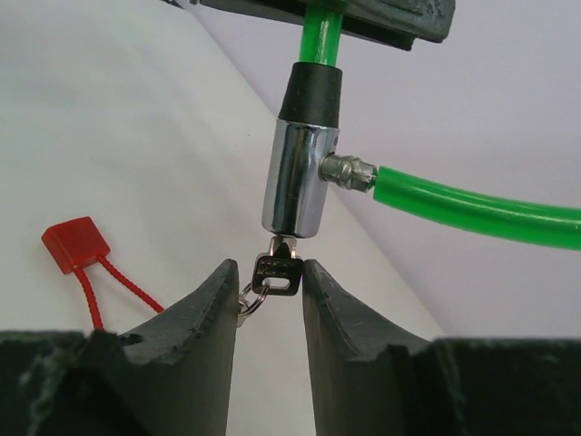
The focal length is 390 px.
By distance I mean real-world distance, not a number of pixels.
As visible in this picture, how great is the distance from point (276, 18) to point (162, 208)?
254mm

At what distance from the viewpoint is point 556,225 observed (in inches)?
4.56

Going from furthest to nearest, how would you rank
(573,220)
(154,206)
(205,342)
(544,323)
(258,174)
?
(544,323)
(258,174)
(154,206)
(573,220)
(205,342)

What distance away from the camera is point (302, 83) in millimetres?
128

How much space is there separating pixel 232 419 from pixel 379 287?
1.121 ft

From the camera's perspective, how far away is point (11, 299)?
220 mm

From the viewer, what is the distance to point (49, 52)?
0.382m

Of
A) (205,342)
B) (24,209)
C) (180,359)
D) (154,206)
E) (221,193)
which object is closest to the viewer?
(180,359)

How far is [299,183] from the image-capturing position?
132 millimetres

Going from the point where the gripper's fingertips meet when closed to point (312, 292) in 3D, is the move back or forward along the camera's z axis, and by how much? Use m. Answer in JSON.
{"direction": "back", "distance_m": 0.040}

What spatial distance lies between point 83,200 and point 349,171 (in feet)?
0.826

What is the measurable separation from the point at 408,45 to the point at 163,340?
0.130 m

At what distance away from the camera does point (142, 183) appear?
0.359 m

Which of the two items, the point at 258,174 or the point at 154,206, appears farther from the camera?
the point at 258,174

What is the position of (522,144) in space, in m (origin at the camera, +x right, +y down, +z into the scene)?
(0.323, -0.102, 0.560)

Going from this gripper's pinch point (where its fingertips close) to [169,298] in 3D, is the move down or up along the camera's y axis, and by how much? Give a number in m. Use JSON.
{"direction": "down", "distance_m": 0.045}

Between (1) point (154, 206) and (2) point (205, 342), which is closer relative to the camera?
(2) point (205, 342)

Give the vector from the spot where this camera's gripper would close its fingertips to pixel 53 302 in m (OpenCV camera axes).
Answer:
(-0.141, 0.035, 0.087)

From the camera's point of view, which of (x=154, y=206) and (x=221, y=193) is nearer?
(x=154, y=206)

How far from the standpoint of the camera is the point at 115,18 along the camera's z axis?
523 mm

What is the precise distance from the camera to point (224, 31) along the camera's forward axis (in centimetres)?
73.0

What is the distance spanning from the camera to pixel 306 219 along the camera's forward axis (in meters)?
0.135

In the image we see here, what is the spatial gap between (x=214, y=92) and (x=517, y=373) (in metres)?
0.611

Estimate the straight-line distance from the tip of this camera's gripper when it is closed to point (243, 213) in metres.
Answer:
0.301

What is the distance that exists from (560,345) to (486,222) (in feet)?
0.306

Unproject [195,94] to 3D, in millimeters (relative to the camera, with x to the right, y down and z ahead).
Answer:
(-135, -174, 545)

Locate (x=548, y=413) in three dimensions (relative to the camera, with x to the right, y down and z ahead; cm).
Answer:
(2.0, 1.5, 3.1)
